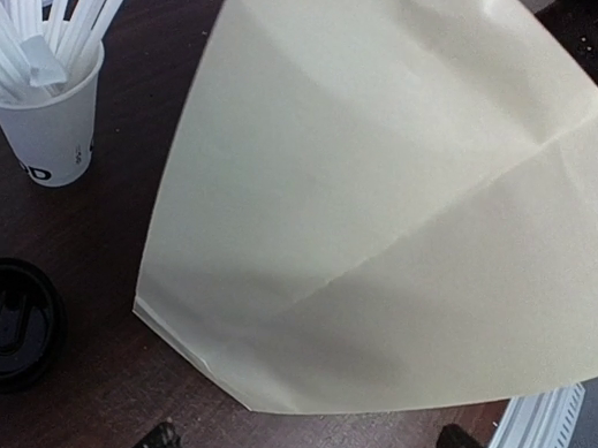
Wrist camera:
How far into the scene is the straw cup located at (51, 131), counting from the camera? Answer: 8.5 inches
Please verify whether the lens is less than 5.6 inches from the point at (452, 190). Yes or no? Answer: yes
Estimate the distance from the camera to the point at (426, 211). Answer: 3.2 inches
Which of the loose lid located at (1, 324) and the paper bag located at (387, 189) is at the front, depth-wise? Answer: the paper bag
